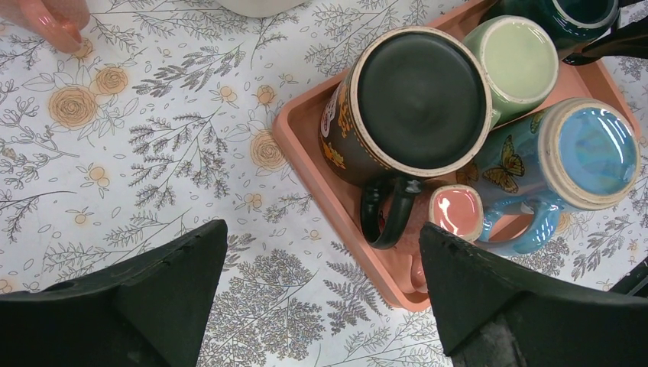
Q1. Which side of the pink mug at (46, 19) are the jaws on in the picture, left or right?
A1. right

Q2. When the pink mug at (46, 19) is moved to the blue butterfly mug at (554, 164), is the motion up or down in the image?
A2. down

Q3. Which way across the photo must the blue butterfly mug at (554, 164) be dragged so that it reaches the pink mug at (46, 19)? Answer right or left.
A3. left

